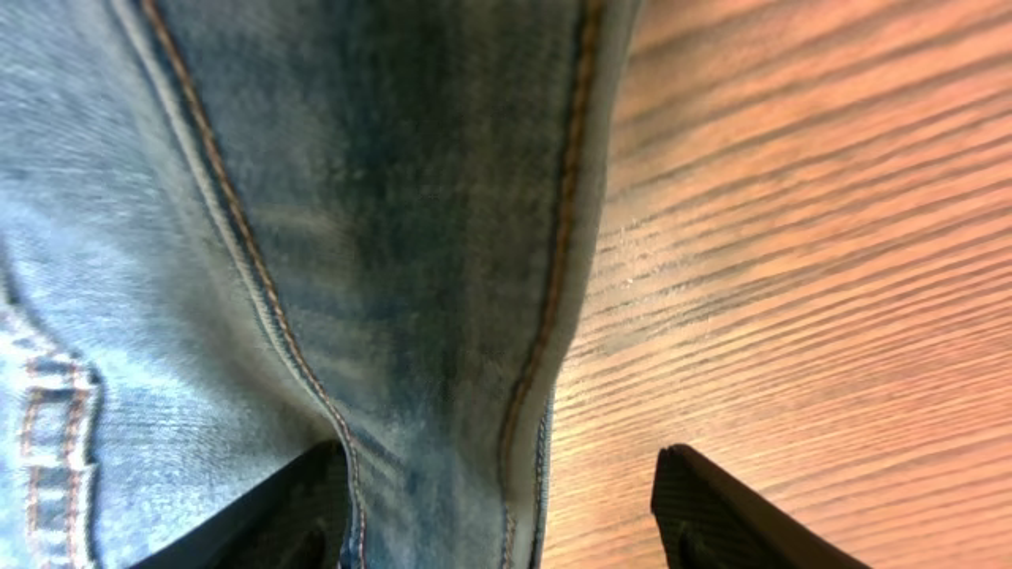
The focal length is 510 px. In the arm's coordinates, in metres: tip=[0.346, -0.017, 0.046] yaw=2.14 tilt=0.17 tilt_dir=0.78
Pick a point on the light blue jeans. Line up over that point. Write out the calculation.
Light blue jeans: at (304, 168)
Where the gripper would land: (495, 311)
Gap right in the image ~ -0.042 m
Gap up in the image ~ 0.041 m
Image right, in the arm's axes = (cos(yaw), sin(yaw)) = (cos(2.14), sin(2.14)) = (-0.539, 0.842)
Image up, in the arm's axes = (-sin(yaw), cos(yaw)) = (-0.842, -0.539)
Move = gap right * image right + gap up * image up = -0.042 * (-0.539, 0.842) + 0.041 * (-0.842, -0.539) = (-0.012, -0.057) m
Target = tip + move = (0.346, -0.017) + (-0.012, -0.057) = (0.334, -0.074) m
Length of the move = sqrt((-0.012)**2 + (-0.057)**2) = 0.058 m
Lined up before moving (within 0.02 m)? 0.058 >= 0.02, so no
